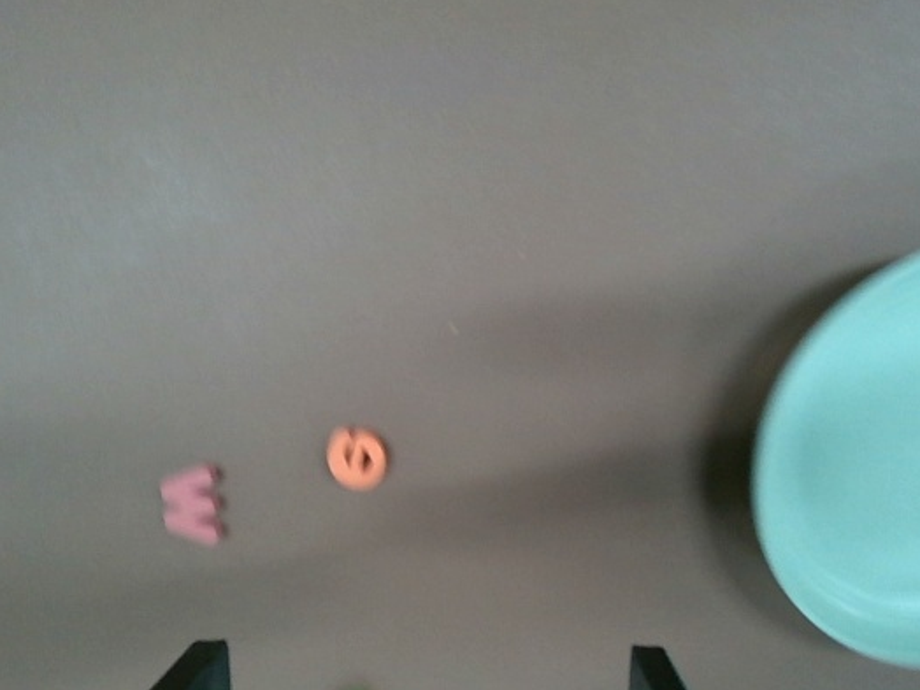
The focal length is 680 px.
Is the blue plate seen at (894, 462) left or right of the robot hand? right
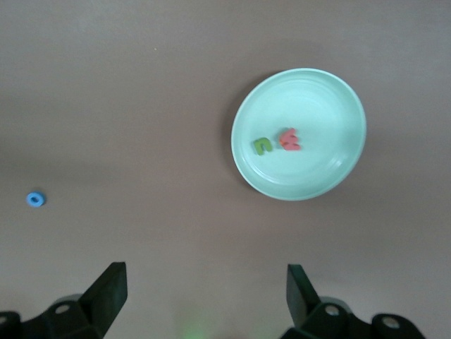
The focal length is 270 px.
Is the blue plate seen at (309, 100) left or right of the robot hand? right
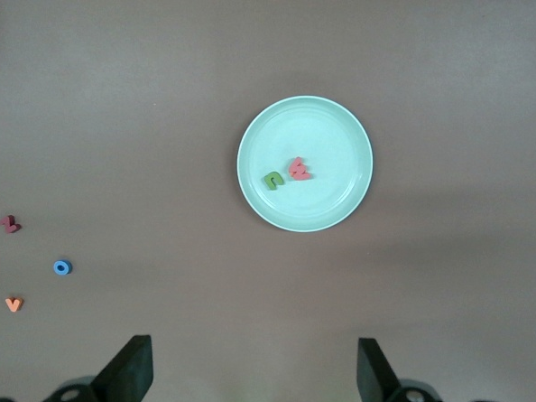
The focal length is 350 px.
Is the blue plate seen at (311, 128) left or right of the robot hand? right
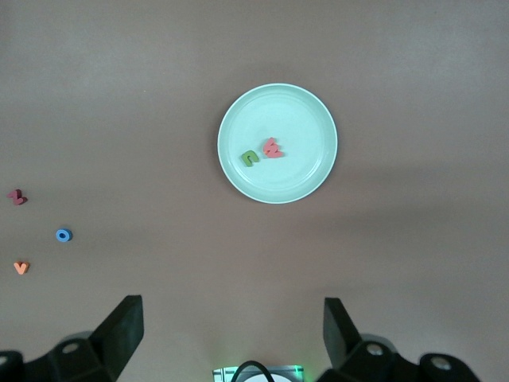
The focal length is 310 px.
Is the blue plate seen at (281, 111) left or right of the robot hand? right
